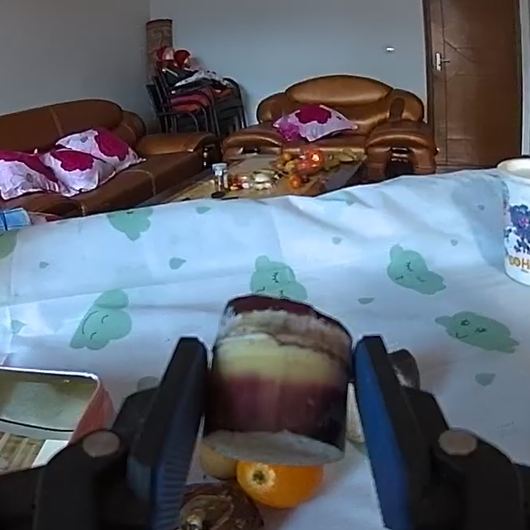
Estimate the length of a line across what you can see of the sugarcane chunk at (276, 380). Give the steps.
Physical size ≈ 3.2 cm
Edge pixels: (210, 375), (348, 386)
Size in pixels = √((348 - 210)² + (386 - 375)²) = 138 px
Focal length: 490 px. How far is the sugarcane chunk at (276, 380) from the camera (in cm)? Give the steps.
Depth = focal length × physical size / size in pixels = 490 × 3.2 / 138 = 11.4 cm
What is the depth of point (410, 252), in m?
0.439
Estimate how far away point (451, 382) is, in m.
0.271
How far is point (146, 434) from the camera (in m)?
0.081
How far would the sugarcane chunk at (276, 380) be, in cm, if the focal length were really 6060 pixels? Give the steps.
Depth = focal length × physical size / size in pixels = 6060 × 3.2 / 138 = 140.5 cm
